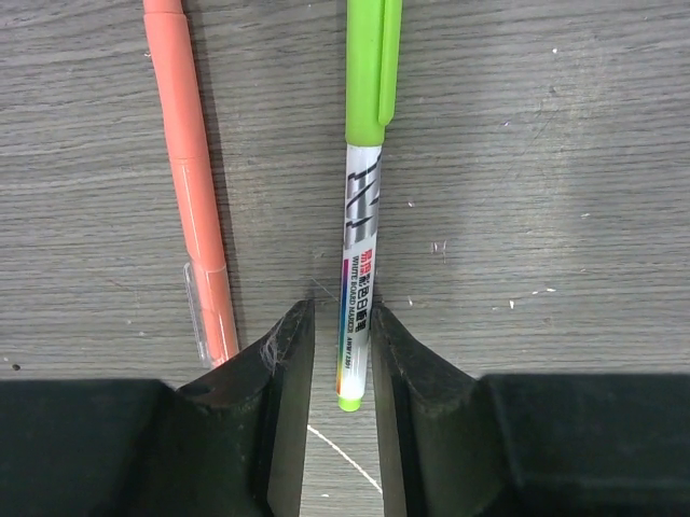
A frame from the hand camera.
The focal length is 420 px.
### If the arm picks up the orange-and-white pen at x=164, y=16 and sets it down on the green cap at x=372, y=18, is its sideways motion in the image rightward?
yes

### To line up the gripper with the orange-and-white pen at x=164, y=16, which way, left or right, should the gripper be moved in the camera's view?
left

